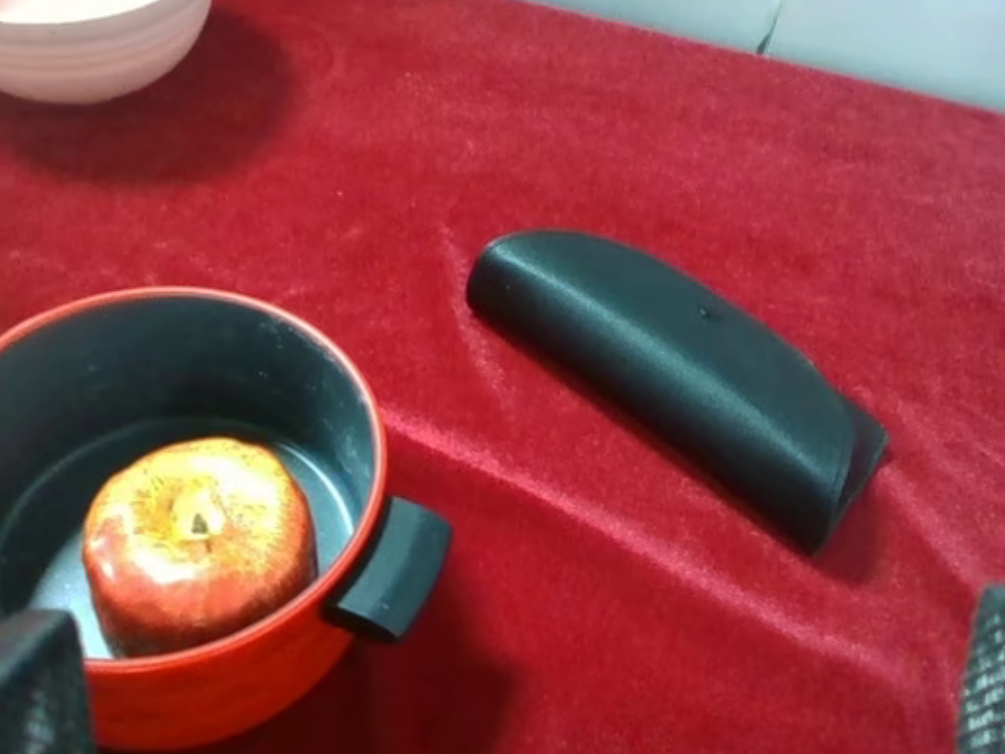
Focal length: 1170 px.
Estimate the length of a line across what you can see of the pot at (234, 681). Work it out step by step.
Actual size ≈ 15.5 cm
Edges: (130, 749), (164, 288)
Apparent size = √((164 − 130)² + (749 − 288)²) = 462 px
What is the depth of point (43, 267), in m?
0.50
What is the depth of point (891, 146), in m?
0.60
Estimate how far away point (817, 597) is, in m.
0.43
